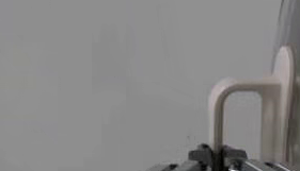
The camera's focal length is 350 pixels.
Of the point at (x=19, y=164) and the point at (x=261, y=53), which lies nearer to the camera? Tell me briefly. -> Pretty sure it's the point at (x=261, y=53).
Find the distance between the point at (x=108, y=60) and the plain pale wall seen at (x=35, y=22). Tell me briefly. -> Around 12.8 cm, point to point.
Please tell me the depth of the plain pale wall seen at (x=35, y=22) as seen from the camera. Tell me briefly. -> 57.6 cm or so.
From the camera, how far is the point at (x=80, y=33)? Tell me briefly. -> Around 56.8 cm.
The point at (x=165, y=106): more than 40 cm from the lens or not? Answer yes or no. -> yes
How far away does the point at (x=108, y=60) sit from the point where this was shot? Tell me briefly. -> Approximately 56.8 cm.
